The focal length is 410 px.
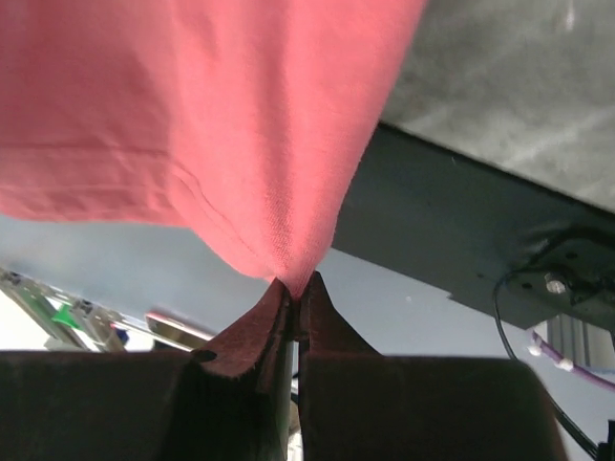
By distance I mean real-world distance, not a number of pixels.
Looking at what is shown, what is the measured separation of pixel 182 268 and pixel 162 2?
295 millimetres

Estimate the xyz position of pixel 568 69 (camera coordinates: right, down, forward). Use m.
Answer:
(0.105, -0.065, 0.161)

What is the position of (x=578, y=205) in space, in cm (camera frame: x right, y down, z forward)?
(14.2, -1.3, 21.1)

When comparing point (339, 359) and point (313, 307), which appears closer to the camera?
point (339, 359)

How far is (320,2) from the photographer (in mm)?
145

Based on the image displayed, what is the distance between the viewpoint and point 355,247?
0.299 metres

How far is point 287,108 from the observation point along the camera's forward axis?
0.551ft

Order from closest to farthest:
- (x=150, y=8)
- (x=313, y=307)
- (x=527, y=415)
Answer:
(x=527, y=415), (x=313, y=307), (x=150, y=8)

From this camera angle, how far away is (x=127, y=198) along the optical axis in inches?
8.76

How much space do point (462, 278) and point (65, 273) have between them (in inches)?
20.60

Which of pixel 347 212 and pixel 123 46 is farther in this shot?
pixel 347 212

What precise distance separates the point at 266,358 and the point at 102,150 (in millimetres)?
182

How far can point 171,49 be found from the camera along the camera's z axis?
0.619 ft

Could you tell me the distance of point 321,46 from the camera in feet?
0.498

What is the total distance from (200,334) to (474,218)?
454mm

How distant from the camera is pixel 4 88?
191 millimetres

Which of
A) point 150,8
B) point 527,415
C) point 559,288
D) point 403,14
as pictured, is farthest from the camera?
point 559,288

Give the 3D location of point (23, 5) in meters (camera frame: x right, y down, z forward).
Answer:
(-0.122, -0.097, 0.177)

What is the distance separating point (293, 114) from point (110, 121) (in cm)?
10.4

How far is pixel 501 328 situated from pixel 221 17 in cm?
28.8

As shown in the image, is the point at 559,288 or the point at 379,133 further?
the point at 559,288

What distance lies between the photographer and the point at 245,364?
68 millimetres

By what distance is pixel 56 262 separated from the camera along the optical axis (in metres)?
0.543
